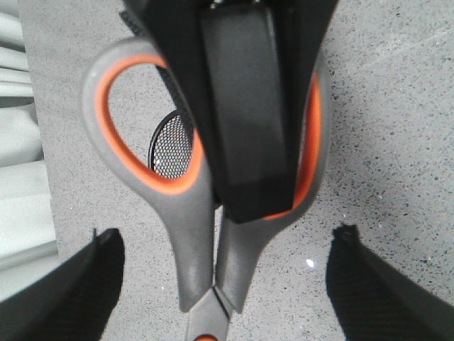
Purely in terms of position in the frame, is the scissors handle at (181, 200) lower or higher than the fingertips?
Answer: higher
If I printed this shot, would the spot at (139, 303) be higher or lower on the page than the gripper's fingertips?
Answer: lower
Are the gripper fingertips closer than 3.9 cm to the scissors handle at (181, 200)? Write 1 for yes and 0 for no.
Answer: 1
